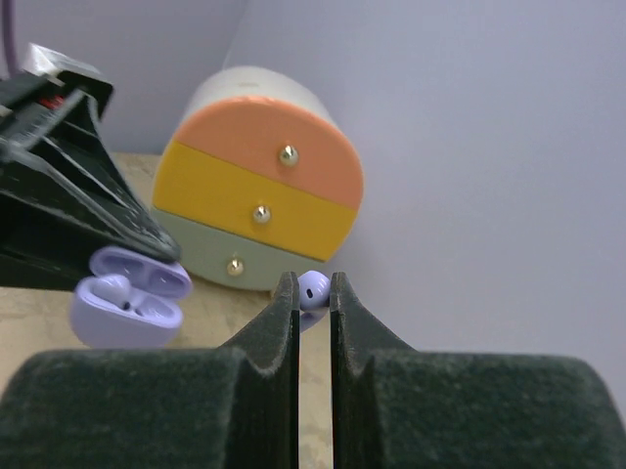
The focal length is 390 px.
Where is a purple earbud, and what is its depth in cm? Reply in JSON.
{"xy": [314, 282], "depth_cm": 13.3}
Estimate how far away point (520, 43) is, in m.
0.42
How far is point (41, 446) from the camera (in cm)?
3.0
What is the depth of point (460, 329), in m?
0.49
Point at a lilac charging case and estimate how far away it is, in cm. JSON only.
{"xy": [151, 322], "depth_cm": 17.8}
